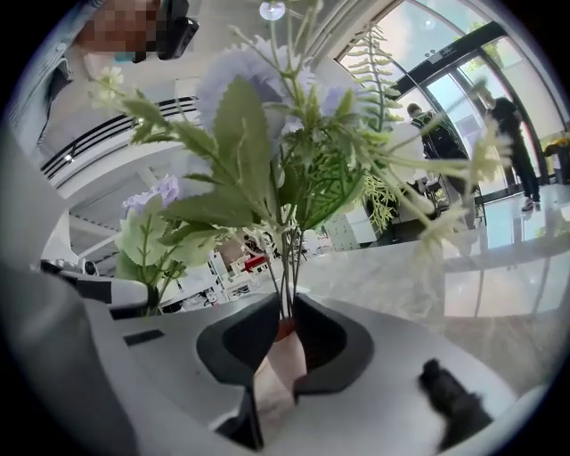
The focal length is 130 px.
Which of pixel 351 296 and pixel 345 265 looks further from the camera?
pixel 345 265

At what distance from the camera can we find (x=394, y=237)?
7.027ft

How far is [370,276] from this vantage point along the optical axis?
12.53 inches

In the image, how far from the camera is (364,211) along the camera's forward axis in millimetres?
2496

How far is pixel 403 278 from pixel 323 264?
0.34m

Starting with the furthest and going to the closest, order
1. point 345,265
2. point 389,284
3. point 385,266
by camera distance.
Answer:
1. point 345,265
2. point 385,266
3. point 389,284

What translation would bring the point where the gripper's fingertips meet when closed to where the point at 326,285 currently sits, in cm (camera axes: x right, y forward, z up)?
(12.5, 28.0, -12.6)

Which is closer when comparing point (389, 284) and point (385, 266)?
point (389, 284)

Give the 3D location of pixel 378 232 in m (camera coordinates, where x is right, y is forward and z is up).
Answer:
(1.887, 2.515, -0.114)

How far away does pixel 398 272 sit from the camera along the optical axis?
0.885ft

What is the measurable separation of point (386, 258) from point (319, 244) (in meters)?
4.42

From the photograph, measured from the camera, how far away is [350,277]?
1.202 ft

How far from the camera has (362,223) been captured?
261.6 cm

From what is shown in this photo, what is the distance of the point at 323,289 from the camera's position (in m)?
0.37

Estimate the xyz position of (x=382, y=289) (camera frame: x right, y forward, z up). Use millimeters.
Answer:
(210, 248, -137)

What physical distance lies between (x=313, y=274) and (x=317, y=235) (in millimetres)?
4344

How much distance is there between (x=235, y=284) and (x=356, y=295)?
2109mm

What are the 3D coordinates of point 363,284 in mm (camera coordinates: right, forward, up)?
(193, 301, -145)

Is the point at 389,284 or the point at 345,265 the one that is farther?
the point at 345,265

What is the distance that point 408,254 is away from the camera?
31.3cm

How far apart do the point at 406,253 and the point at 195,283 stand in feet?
5.87

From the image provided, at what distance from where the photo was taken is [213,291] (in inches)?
54.11

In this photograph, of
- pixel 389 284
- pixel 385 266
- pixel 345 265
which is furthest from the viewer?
pixel 345 265

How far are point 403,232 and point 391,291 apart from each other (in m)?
2.71

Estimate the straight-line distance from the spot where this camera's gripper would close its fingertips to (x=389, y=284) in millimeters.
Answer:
285
